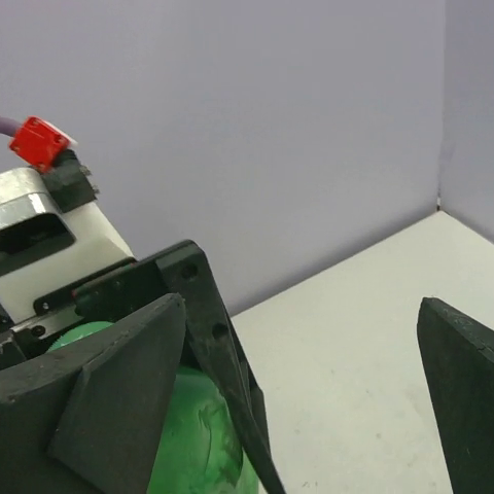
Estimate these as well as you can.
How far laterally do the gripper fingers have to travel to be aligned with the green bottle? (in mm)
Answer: 38 millimetres to the left
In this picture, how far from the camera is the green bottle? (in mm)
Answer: approximately 169 millimetres
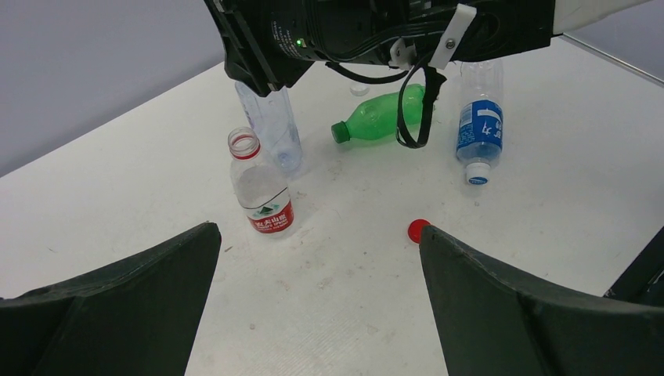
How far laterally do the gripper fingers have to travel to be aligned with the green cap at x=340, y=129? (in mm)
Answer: 17 millimetres to the right
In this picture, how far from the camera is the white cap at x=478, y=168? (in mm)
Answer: approximately 469 millimetres
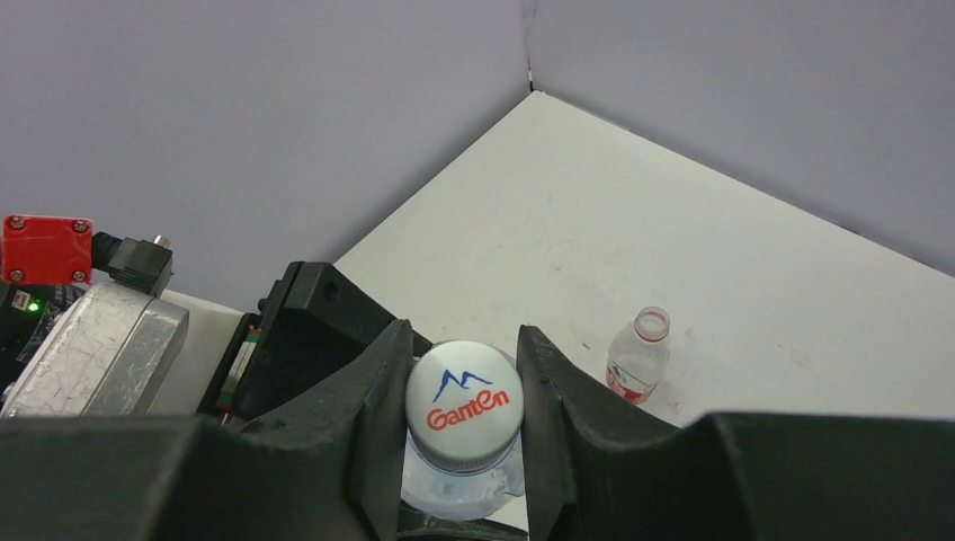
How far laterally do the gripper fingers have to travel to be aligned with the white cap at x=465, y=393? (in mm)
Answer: 1 millimetre to the right
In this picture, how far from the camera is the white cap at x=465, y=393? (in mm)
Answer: approximately 117 millimetres
